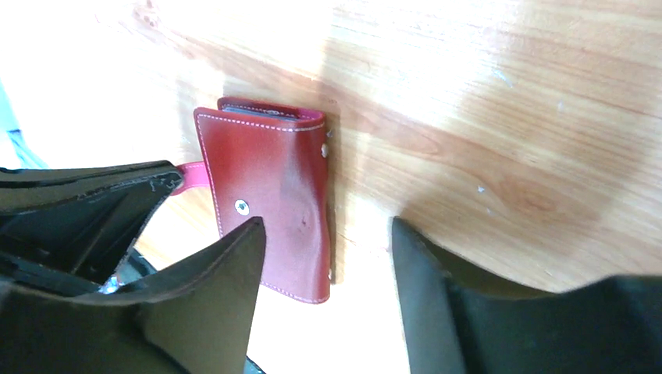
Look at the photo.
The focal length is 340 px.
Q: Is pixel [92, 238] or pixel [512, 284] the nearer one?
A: Closer: pixel [512, 284]
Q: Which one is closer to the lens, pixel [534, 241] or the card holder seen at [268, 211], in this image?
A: I'd say pixel [534, 241].
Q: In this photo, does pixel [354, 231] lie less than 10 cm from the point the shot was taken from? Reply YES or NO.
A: NO
